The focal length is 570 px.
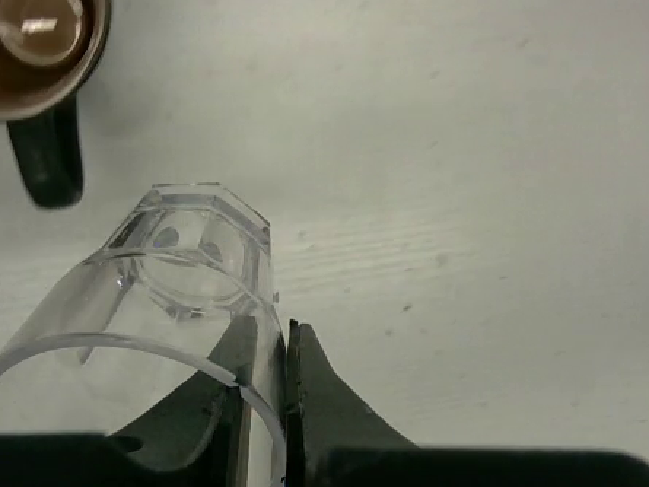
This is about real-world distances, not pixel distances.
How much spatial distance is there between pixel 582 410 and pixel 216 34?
0.285 metres

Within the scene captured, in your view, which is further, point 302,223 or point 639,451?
point 639,451

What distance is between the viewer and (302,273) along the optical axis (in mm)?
275

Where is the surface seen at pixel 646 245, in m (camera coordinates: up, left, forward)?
(-0.001, -0.176, 0.316)

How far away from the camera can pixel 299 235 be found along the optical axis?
0.888 feet

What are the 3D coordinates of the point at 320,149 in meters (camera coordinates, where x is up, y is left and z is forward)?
(0.043, 0.002, 0.264)

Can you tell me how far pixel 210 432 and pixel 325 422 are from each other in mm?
17

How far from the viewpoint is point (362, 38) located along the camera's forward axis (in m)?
0.257

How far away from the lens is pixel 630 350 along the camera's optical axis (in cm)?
33.0

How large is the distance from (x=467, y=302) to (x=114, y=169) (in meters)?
0.185

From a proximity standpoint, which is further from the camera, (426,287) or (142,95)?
(426,287)

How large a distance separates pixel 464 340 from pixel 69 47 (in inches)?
9.18

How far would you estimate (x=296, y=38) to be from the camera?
251mm

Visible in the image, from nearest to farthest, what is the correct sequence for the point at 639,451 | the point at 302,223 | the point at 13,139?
1. the point at 13,139
2. the point at 302,223
3. the point at 639,451

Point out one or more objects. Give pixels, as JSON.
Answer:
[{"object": "clear glass", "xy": [165, 296]}]

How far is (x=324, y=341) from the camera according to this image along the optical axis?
28.5cm

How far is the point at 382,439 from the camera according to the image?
0.255ft

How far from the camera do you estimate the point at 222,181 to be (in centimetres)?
25.6
